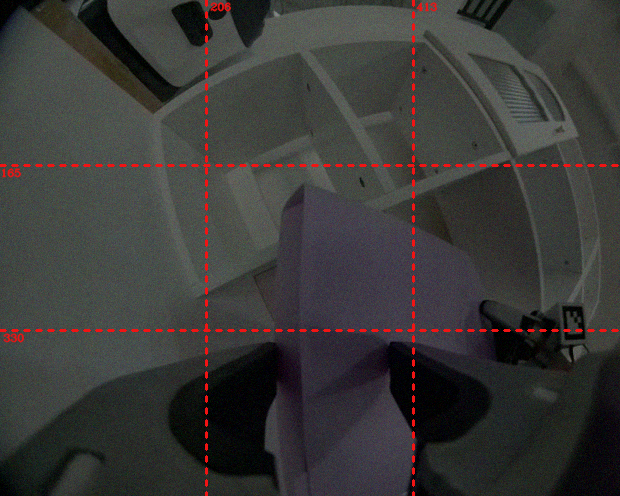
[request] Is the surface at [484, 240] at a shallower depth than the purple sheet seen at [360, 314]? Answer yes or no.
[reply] no
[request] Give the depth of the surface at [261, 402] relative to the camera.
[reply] 64mm
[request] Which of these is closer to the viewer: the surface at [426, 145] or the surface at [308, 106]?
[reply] the surface at [308, 106]
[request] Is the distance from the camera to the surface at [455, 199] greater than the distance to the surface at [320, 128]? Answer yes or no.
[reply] yes
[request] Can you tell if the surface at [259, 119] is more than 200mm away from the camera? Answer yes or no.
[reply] yes
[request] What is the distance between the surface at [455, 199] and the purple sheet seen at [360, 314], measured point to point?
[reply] 435mm
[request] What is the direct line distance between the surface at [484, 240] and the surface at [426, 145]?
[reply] 263mm
